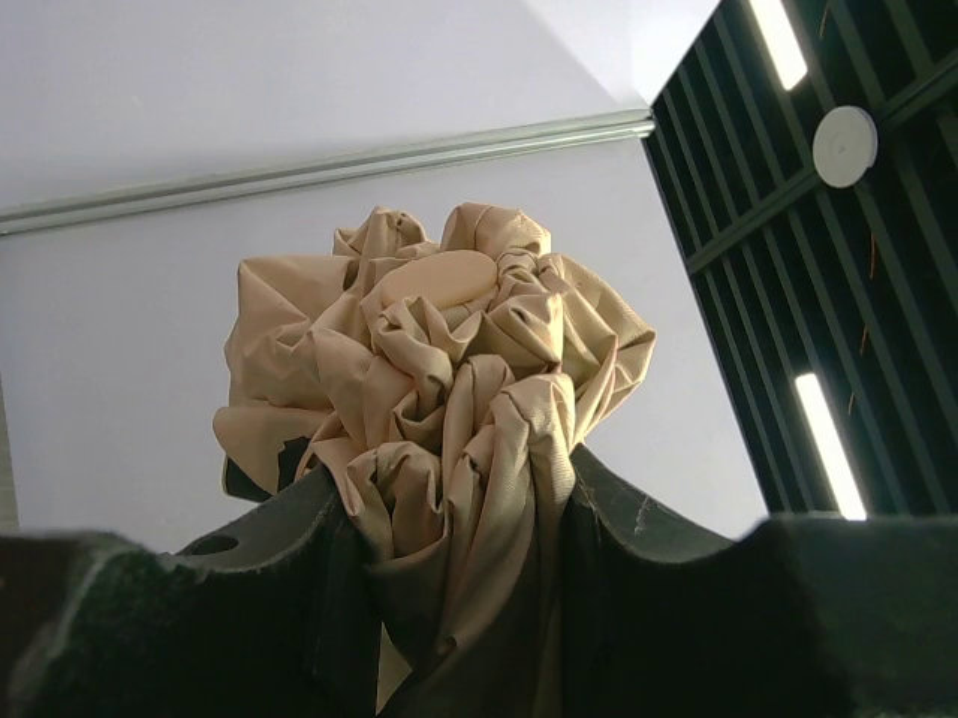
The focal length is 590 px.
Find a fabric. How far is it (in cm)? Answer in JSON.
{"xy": [446, 418], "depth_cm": 9.9}
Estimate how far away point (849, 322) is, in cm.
209.2
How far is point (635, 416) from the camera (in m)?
0.830
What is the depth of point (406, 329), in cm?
10.4
